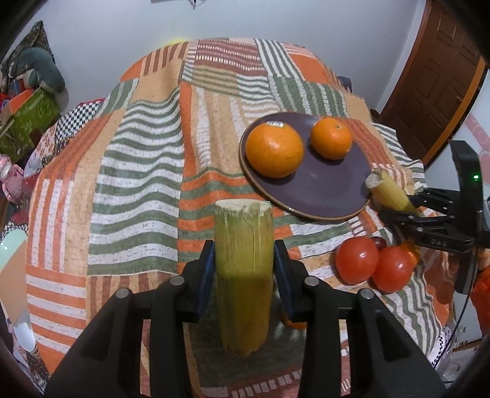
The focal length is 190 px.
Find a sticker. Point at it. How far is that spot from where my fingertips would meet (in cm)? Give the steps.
Where the fingertips would meet: pixel (245, 246), depth ~ 13.1 cm
Sticker: pixel (274, 123), depth ~ 19.7 cm
Forward = object depth - fingertip depth = 19.7 - 13.1 = 6.6 cm
Right of the fingertips ~ 3.3 cm
Down from the fingertips ~ -11.7 cm
Total distance = sqrt(forward**2 + right**2 + down**2) = sqrt(6.6**2 + 3.3**2 + (-11.7)**2) = 13.8 cm
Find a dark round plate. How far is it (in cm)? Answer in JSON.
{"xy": [324, 189], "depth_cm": 21.9}
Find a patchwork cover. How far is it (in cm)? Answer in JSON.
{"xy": [121, 210], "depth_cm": 17.8}
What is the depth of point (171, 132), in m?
0.25
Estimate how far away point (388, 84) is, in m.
1.34
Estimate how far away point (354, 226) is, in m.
0.19
